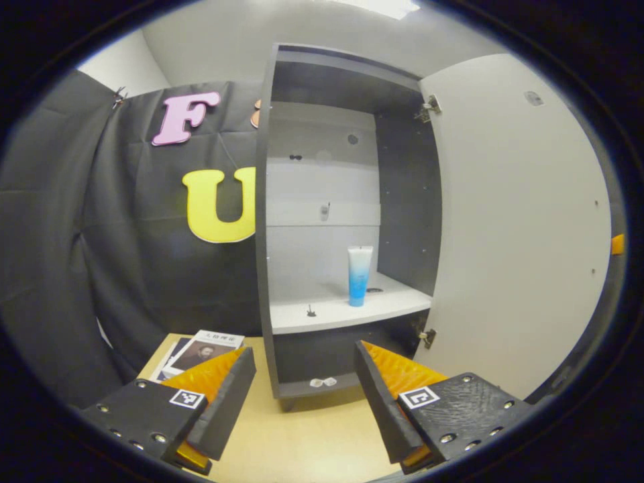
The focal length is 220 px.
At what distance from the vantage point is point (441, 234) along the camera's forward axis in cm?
42.0

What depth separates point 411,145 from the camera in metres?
0.49

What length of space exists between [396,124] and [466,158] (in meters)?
0.31

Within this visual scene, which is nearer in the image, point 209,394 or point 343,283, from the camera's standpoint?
point 209,394

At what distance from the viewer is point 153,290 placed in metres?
0.66

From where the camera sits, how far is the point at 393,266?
62.2 cm

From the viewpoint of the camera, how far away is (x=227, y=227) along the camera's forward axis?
29.31 inches

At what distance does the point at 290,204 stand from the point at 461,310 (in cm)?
53.1

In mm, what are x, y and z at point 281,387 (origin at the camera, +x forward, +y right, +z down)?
(376, -84, 379)

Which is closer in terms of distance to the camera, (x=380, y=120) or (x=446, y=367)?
(x=446, y=367)

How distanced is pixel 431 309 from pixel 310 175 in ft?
1.73

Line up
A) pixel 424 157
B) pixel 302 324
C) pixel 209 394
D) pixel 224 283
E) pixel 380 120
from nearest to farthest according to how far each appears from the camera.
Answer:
pixel 209 394 < pixel 302 324 < pixel 424 157 < pixel 380 120 < pixel 224 283

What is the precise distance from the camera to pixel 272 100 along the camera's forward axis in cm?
54.5

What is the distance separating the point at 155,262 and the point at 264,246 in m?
0.69

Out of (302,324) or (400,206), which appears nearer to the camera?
(302,324)

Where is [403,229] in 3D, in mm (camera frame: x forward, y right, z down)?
(568, 229, -37)

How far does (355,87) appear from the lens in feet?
1.41

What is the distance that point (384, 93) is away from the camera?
1.441 feet

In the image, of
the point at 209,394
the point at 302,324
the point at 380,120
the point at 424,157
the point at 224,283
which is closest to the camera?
the point at 209,394

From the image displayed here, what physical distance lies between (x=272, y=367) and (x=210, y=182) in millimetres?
747

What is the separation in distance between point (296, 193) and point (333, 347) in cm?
52.4

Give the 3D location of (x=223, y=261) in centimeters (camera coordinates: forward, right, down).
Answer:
(75.2, -37.6, 8.9)

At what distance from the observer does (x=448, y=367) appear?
1.095 feet
